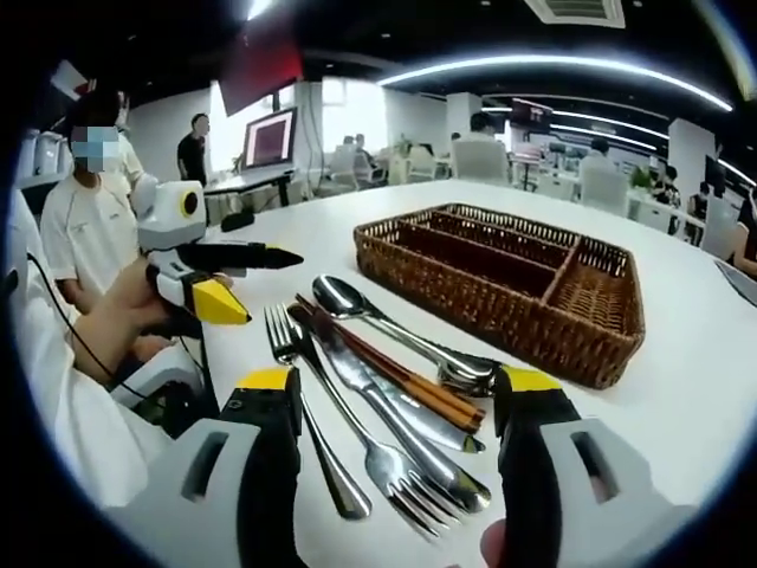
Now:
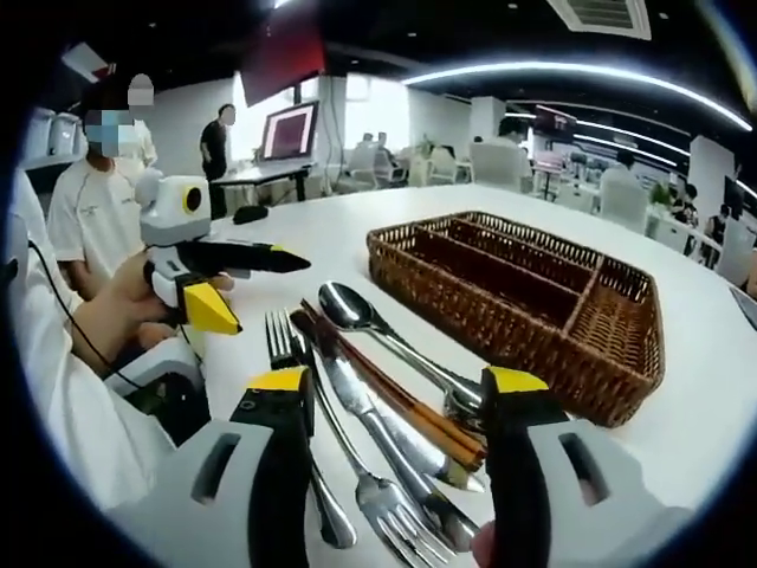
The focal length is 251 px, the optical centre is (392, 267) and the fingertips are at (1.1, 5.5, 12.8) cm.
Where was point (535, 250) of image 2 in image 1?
[514, 235]
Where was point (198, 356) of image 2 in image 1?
[196, 363]
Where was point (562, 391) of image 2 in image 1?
[548, 357]
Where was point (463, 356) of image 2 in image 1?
[453, 333]
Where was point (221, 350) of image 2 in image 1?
[224, 347]
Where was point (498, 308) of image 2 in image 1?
[479, 285]
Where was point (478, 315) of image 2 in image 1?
[462, 295]
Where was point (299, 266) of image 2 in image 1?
[293, 262]
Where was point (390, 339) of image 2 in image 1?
[383, 322]
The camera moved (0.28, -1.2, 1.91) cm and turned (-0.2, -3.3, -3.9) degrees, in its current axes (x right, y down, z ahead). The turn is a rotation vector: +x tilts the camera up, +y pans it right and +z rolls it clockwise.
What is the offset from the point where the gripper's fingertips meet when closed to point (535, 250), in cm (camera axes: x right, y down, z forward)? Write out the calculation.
Match in image 1: (514, 235)
Lens distortion: too large to triangulate
Depth ≈ 30.2 cm
Right of the camera ≈ 19.4 cm
Down from the camera ≈ -2.4 cm
From the fingertips = (right, down, depth) - fingertips = (19.4, -2.4, 30.2) - (1.1, 5.5, 12.8) = (18.3, -7.9, 17.4) cm
Is that point where the fingertips would close? no
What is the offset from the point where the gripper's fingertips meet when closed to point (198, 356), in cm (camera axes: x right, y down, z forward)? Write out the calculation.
Match in image 1: (196, 363)
Lens distortion: too large to triangulate
Depth ≈ 17.1 cm
Right of the camera ≈ -18.2 cm
Down from the camera ≈ 8.4 cm
From the fingertips = (right, down, depth) - fingertips = (-18.2, 8.4, 17.1) - (1.1, 5.5, 12.8) = (-19.3, 2.9, 4.3) cm
Is that point where the fingertips would close? no
